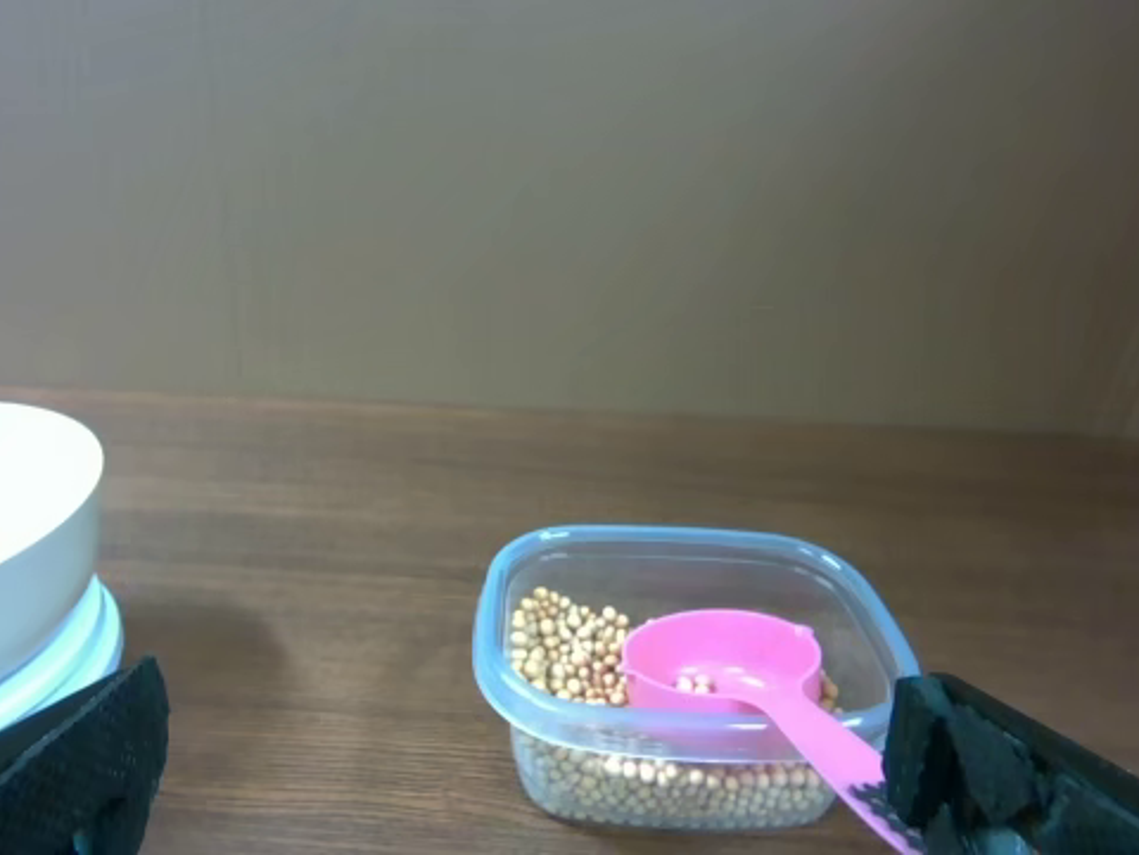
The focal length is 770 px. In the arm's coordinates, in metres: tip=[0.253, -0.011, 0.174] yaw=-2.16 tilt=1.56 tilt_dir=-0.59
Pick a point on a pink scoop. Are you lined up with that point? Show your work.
Pink scoop: pixel (741, 649)
Spot straight below the gripper: below the image
Offset right in the image ≈ 0.087 m
Offset up in the image ≈ 0.171 m
Image right, in the arm's axes = (cos(yaw), sin(yaw)) = (cos(-2.16), sin(-2.16)) = (-0.556, -0.831)
Image up, in the arm's axes = (-sin(yaw), cos(yaw)) = (0.831, -0.556)
Move = offset right * image right + offset up * image up = 0.087 * (-0.556, -0.831) + 0.171 * (0.831, -0.556) = (0.094, -0.167) m
Target = tip + move = (0.253, -0.011) + (0.094, -0.167) = (0.347, -0.178) m
Distance to move = sqrt(0.094^2 + (-0.167)^2) = 0.192 m
Lined up (within 0.02 m)? 0.192 >= 0.02, so no
